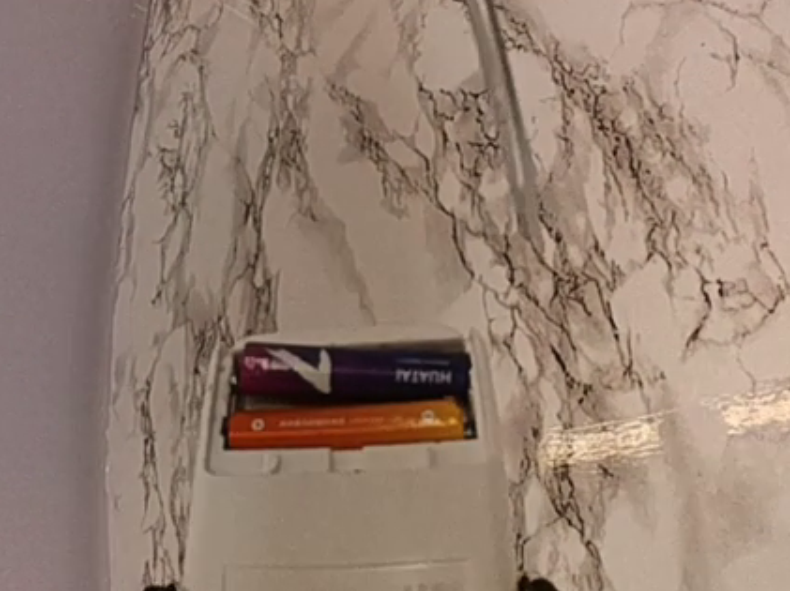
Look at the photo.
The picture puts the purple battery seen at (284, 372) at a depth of 12 centimeters.
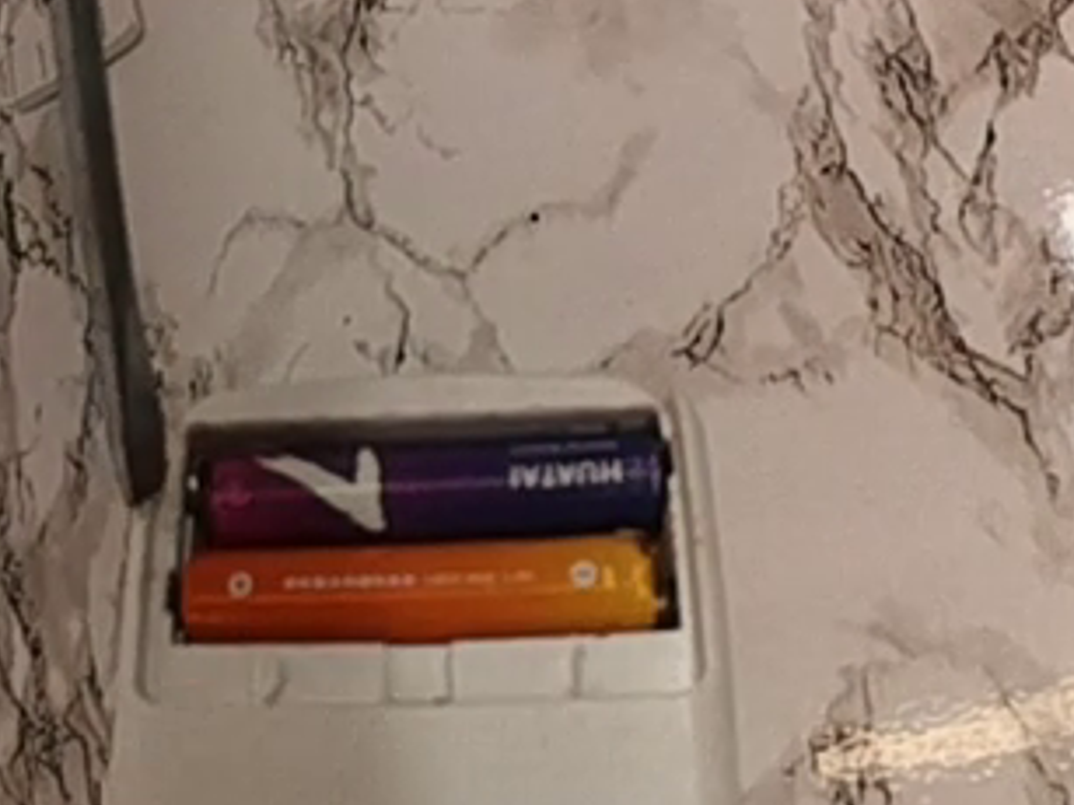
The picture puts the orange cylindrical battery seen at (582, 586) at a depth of 10 centimeters.
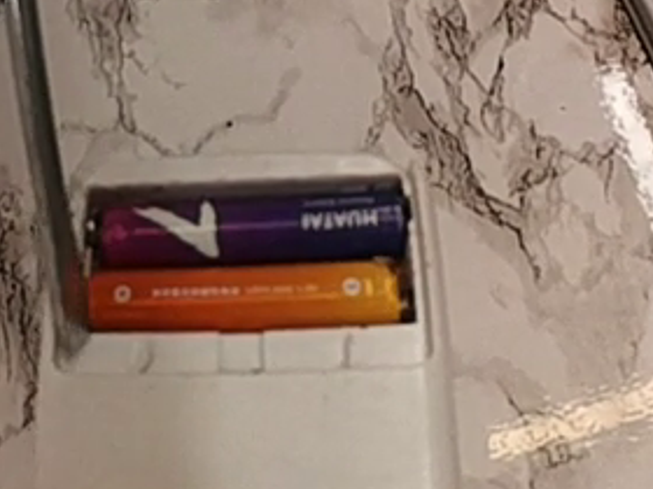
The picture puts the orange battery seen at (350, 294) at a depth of 10 centimeters.
